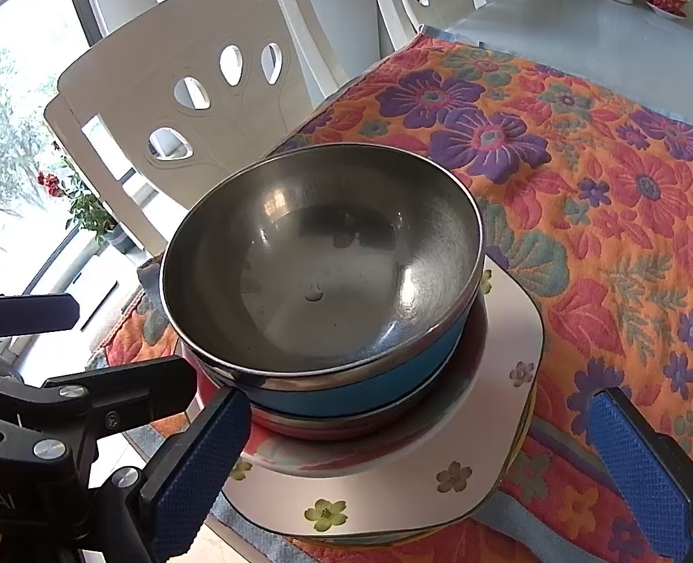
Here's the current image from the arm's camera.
Work out which of pixel <492, 79> and pixel <468, 448> is closer to the camera.
Pixel <468, 448> is closest.
distance from camera to pixel <563, 419>? In mm, please.
About 196 mm.
Find which of pixel <239, 368> and pixel <504, 372> lies farther from the camera.
That's pixel <504, 372>.
In this image, which is closer: pixel <328, 193> or pixel <257, 147>?
Pixel <328, 193> is nearer.
Give the 3D distance separating pixel <328, 193> and pixel <563, 419>. In mm, please.
Straight line: 177 mm.
Roughly how far is pixel <492, 79> from pixel <257, 147> in the actual scene? In mm, please.
About 287 mm, straight-line.
How much is the distance from pixel <468, 448> to pixel <504, 372>? In mm, please.
Estimated: 41 mm.
